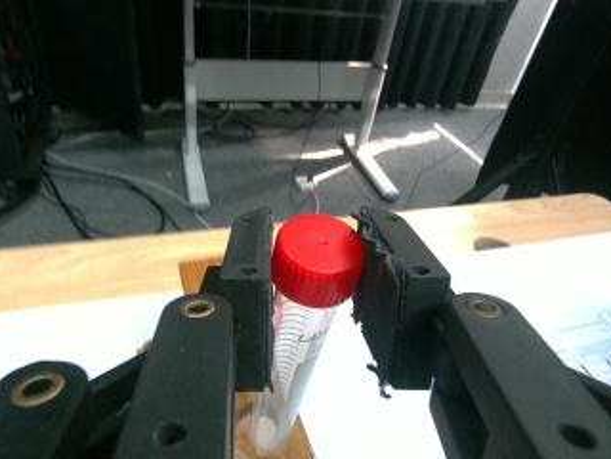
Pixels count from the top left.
(1) The spot at pixel <556, 136> is further than the red-capped tube @ <316, 259> by how much? In feet, please. A rough figure will do. Reply in plain English.
Solution: The additional distance from the camera to the spot at pixel <556, 136>, beyond the red-capped tube @ <316, 259>, is 4 ft.
